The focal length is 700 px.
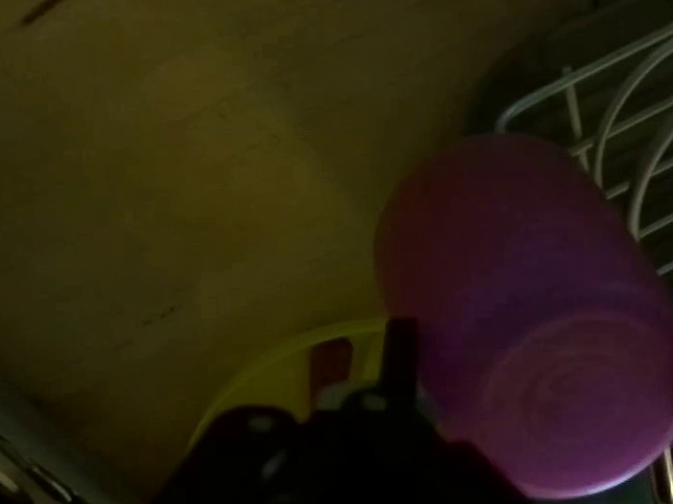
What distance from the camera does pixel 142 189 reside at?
0.995ft

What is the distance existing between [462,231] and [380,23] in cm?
15.2

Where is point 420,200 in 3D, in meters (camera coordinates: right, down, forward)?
(0.021, -0.013, 0.177)

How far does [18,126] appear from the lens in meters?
0.279

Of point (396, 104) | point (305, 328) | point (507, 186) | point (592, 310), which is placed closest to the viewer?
point (592, 310)

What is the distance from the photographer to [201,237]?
32.1 cm

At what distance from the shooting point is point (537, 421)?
0.474 feet

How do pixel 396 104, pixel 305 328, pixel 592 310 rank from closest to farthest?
pixel 592 310 → pixel 396 104 → pixel 305 328

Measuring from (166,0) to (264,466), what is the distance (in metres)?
0.208

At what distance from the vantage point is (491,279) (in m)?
0.149

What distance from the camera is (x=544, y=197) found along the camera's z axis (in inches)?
6.35

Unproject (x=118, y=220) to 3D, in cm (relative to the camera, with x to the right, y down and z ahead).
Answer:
(-9.0, -1.3, 30.8)

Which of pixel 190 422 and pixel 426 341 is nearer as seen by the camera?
pixel 426 341

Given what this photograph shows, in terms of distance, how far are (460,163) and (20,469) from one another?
0.256 meters

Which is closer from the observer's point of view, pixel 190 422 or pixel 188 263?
pixel 188 263

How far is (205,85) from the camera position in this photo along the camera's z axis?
0.285 m

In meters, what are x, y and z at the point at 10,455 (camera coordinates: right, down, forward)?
(-0.142, 0.090, 0.324)

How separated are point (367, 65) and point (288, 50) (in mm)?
33

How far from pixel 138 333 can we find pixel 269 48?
148 mm

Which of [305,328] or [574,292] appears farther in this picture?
[305,328]

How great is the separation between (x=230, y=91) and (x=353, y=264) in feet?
0.341

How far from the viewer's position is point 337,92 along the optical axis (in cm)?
29.8

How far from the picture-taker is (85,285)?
0.322m
